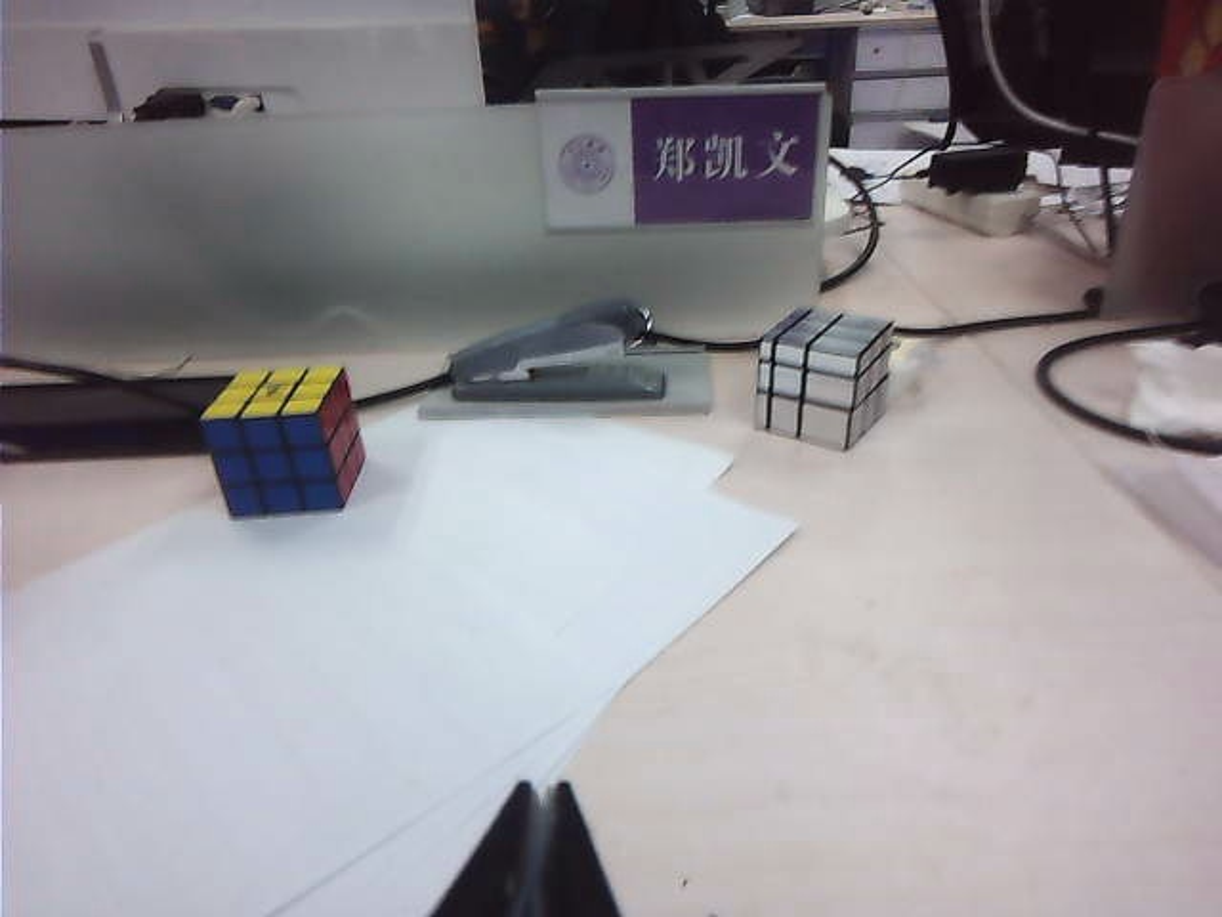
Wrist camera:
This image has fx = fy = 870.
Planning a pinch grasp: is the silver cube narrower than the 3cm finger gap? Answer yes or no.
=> No
